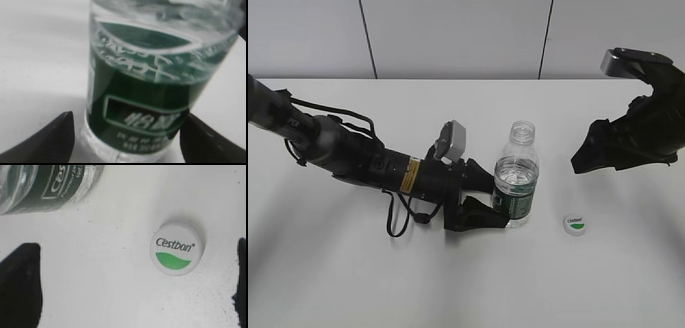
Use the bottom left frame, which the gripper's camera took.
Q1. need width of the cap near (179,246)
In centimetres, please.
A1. I'd say 3.1 cm.

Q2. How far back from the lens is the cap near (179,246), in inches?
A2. 8.9 in from the camera.

